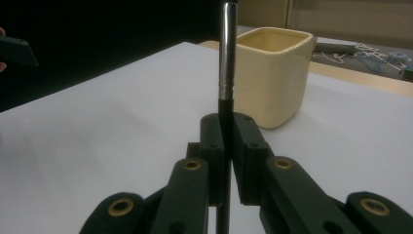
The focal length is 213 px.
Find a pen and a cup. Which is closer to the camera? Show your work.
Pen: pixel (226, 59), depth: about 7.8 cm
Cup: pixel (275, 73), depth: about 23.3 cm
Depths: 7.8 < 23.3
Answer: pen
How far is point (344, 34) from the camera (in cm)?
133.0
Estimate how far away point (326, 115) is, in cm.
29.7
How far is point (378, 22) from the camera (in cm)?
119.1
